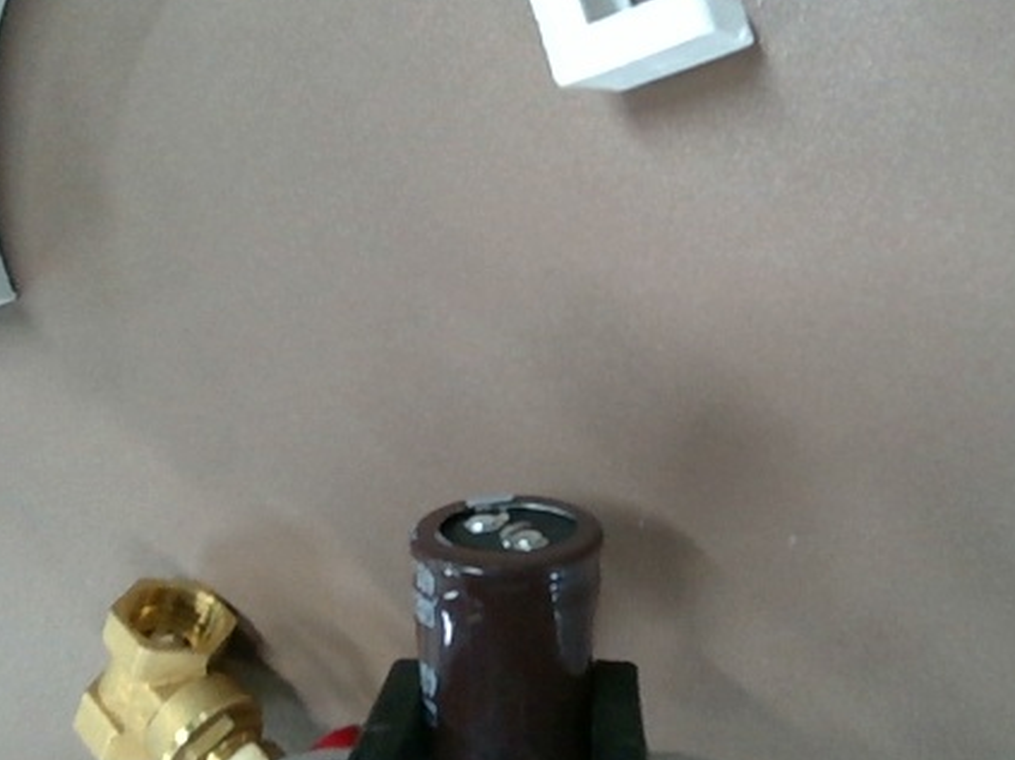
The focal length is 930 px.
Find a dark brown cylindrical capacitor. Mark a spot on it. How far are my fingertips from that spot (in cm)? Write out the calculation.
Where the fingertips would meet: pixel (510, 747), depth: about 16.4 cm
Dark brown cylindrical capacitor: pixel (505, 564), depth: about 13.2 cm
Forward = object depth - fingertip depth = 13.2 - 16.4 = -3.2 cm
Right of the fingertips: about 0.1 cm
Down from the fingertips: about -3.8 cm
Straight-line distance = sqrt(forward^2 + right^2 + down^2) = sqrt((-3.2)^2 + 0.1^2 + (-3.8)^2) = 5.0 cm
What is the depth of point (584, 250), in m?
0.17
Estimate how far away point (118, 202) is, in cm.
20.2
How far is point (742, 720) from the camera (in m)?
0.18
